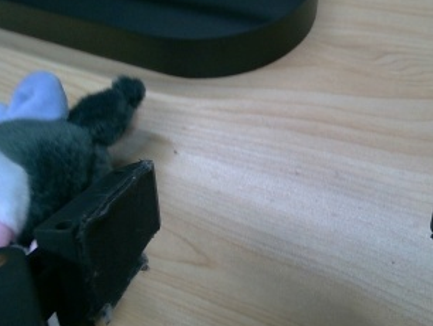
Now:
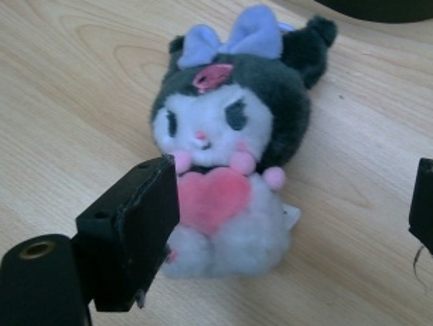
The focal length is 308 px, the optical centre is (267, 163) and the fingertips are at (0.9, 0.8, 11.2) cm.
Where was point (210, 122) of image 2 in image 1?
out of view
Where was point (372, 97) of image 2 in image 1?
[209, 146]
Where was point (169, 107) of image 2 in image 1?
out of view
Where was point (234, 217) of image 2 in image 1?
out of view
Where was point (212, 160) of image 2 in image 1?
out of view
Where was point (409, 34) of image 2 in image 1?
[242, 83]
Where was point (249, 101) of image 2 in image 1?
out of view
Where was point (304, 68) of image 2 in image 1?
[94, 124]
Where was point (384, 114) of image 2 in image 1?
[221, 160]
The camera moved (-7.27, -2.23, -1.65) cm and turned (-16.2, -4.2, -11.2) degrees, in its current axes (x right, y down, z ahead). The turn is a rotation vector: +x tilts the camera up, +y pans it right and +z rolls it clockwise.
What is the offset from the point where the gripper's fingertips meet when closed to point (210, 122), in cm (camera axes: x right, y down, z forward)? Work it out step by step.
Same point in image 1: out of view, so can't triangulate
Depth ≈ 12.1 cm
Right of the camera = (x − centre x) × depth / focal length = (210 − 267) × 12.1 / 308 = -2.2 cm
Down from the camera = (y − centre y) × depth / focal length = (122 − 163) × 12.1 / 308 = -1.6 cm
Offset = (right, down, depth) − fingertips = (-2.2, -1.6, 12.1) − (0.9, 0.8, 11.2) = (-3.1, -2.4, 0.9) cm
Is that point where the fingertips would close? no
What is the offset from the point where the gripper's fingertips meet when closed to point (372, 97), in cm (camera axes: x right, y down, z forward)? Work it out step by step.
Same point in image 1: (209, 146)
Lens distortion: small
Without the rotation = (209, 146) rotated by (16.2, 4.2, 11.2) degrees = (243, 46)
Parallax in x = 243 − 372 = -129 px
Pixels from centre = 243 − 267 = -24 px
Depth = (focal length × move right − pixels from centre × move ahead) / parallax = (308 × (-7.27) − (-24) × (-1.65)) / (-129) = (-2239.16 − 39.6) / (-129) = -2278.76 / (-129) = 17.7 cm
Right of the camera = (x − centre x) × depth / focal length = (372 − 267) × 17.7 / 308 = 6.0 cm
Down from the camera = (y − centre y) × depth / focal length = (97 − 163) × 17.7 / 308 = -3.8 cm
Offset = (right, down, depth) − fingertips = (6.0, -3.8, 17.7) − (0.9, 0.8, 11.2) = (5.1, -4.6, 6.5) cm
Is that point where the fingertips would close? no
